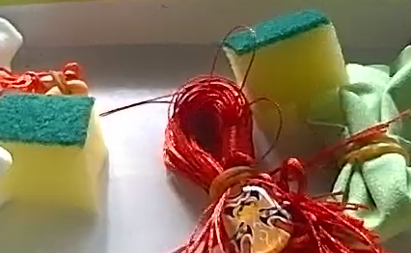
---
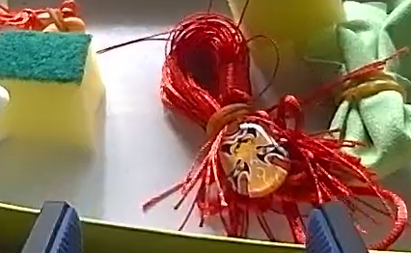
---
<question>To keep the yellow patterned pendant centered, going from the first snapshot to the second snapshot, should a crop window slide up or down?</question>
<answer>up</answer>
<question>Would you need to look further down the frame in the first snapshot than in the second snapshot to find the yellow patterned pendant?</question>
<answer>yes</answer>
